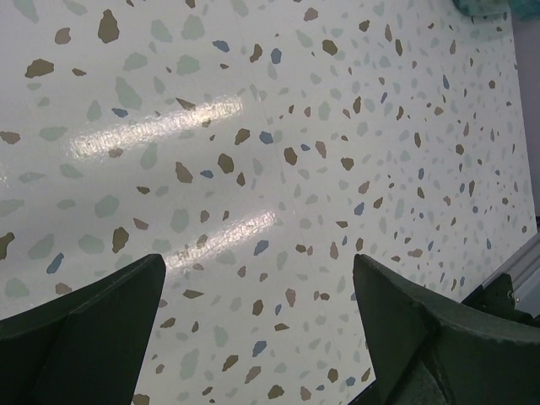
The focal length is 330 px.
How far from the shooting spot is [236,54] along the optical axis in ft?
0.989

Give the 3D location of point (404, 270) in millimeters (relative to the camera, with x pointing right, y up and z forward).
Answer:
(172, -87, 438)

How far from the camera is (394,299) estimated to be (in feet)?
0.322

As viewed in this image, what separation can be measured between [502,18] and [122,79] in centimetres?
59.0

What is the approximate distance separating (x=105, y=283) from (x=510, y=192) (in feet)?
2.157

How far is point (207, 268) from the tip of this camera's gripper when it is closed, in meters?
0.164

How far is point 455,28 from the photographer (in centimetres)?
46.4

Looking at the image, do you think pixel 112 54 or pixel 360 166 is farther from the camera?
pixel 360 166

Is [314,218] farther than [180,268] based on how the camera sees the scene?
Yes

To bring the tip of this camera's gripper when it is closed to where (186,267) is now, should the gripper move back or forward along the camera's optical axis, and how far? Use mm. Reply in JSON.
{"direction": "forward", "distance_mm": 141}

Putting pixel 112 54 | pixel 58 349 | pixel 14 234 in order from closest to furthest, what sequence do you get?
pixel 58 349, pixel 14 234, pixel 112 54

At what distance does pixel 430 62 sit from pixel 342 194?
0.774ft

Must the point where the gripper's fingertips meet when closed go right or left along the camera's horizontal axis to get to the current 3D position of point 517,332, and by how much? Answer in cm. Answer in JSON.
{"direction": "right", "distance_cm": 5.7}

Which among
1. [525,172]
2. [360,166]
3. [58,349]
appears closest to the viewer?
[58,349]

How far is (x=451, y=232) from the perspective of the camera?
0.487m

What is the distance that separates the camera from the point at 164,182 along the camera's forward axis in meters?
0.276

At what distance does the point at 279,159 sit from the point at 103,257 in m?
0.181

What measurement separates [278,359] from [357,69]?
0.332 metres

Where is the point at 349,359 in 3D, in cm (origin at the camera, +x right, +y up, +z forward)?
(9.0, -18.6, 39.6)

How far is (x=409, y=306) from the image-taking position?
8.8 centimetres

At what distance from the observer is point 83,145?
245 millimetres

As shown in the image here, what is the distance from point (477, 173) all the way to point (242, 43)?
420 mm

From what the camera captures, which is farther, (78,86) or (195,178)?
(195,178)

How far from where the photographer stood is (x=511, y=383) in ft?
0.177

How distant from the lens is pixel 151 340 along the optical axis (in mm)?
277

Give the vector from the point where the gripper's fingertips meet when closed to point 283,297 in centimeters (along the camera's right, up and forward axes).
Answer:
(1.6, -7.1, 19.4)

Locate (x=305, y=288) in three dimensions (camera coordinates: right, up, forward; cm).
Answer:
(3.3, -9.1, 35.6)
